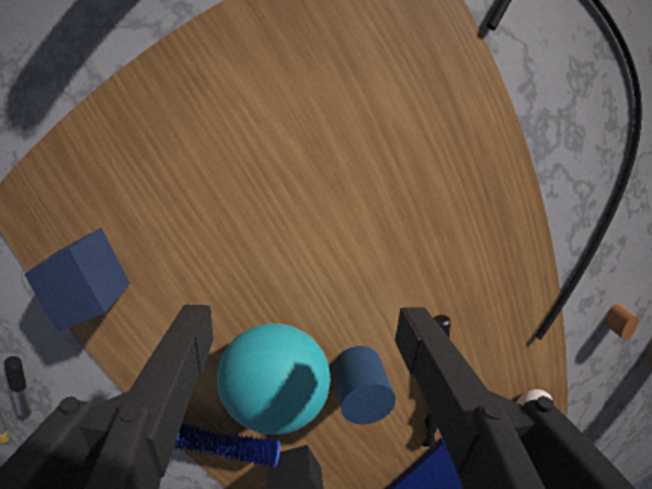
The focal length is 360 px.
(1) Depth to the cylinder located at (362, 385), please. Give it in centimetres. Use a full sentence.
Solution: The cylinder located at (362, 385) is at a depth of 17.2 centimeters.
(2) is the block located at (79, 281) behind the bolt located at (228, 445) depth-wise
Solution: no
(3) Distance of the ball located at (273, 379) from the lens, in centimetres? Use a full sentence.
Solution: By my estimate, the ball located at (273, 379) is 14.6 centimeters from the camera.
(4) 10 centimeters — is the cube located at (296, 477) closer than that to the camera?
Solution: no
(5) Is the camera more than 8 centimeters away from the battery located at (17, 385)?
Solution: yes
